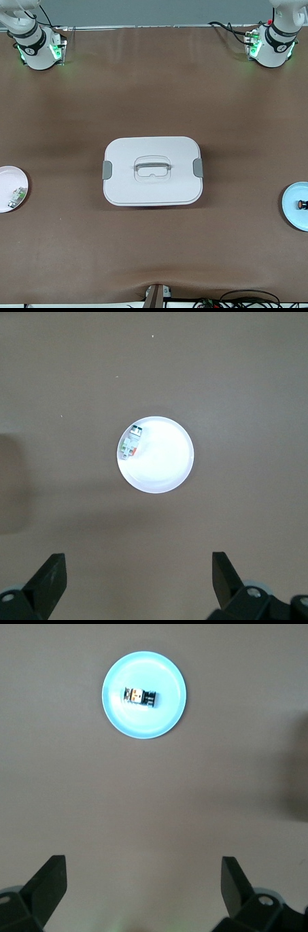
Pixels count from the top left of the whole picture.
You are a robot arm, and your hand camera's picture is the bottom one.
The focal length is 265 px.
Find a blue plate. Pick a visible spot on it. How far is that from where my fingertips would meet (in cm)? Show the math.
Where the fingertips would meet: pixel (143, 871), depth: about 16.4 cm
Blue plate: pixel (145, 722), depth: about 59.6 cm
Ahead = object depth - fingertip depth = 59.6 - 16.4 = 43.2 cm
Right of the fingertips: about -2.4 cm
Down from the fingertips: about -17.2 cm
Straight-line distance = sqrt(ahead^2 + right^2 + down^2) = sqrt(43.2^2 + (-2.4)^2 + (-17.2)^2) = 46.6 cm
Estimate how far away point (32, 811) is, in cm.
66.0
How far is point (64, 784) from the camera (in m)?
0.642
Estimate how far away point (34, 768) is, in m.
0.639
